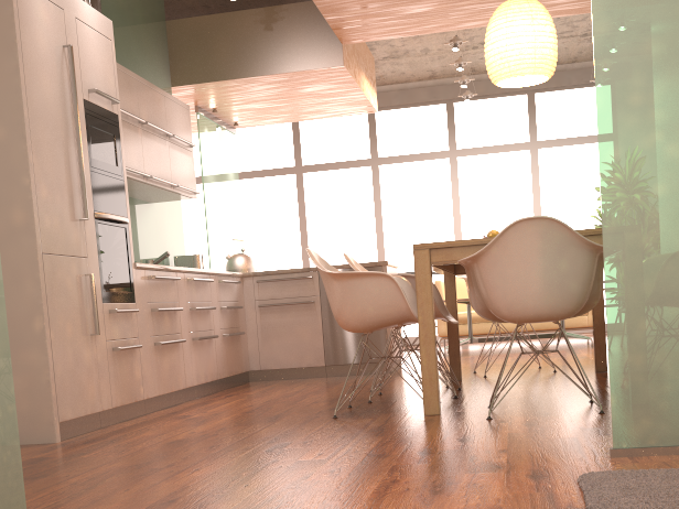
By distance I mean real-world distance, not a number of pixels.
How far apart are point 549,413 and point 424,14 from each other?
178 inches

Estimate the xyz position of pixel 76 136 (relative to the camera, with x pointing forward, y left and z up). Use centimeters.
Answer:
(510, 134, 60)

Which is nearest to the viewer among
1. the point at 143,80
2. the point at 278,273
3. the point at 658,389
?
the point at 658,389

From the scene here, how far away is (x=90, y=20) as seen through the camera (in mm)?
5523

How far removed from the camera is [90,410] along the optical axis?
4934 mm

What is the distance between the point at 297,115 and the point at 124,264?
5.27 m

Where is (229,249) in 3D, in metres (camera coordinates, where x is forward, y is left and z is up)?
(10.40, 1.16, 0.05)

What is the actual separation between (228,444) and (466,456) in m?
1.19

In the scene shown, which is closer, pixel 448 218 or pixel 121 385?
pixel 121 385

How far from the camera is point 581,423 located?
12.8 ft

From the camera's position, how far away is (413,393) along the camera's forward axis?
5.79 m

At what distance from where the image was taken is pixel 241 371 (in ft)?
25.4

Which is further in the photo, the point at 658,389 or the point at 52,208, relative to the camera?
the point at 52,208

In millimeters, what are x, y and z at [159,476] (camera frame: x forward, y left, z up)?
(3291, 625, -764)

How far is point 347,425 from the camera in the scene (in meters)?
4.39

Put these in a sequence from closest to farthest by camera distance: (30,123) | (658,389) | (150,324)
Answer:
1. (658,389)
2. (30,123)
3. (150,324)

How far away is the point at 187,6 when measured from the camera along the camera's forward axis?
929 centimetres

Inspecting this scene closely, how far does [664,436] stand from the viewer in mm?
3008

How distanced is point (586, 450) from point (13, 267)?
2805mm

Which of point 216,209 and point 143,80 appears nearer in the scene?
point 143,80

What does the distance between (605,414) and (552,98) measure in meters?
9.11

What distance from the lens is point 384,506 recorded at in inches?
98.9

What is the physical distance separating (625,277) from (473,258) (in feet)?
4.35
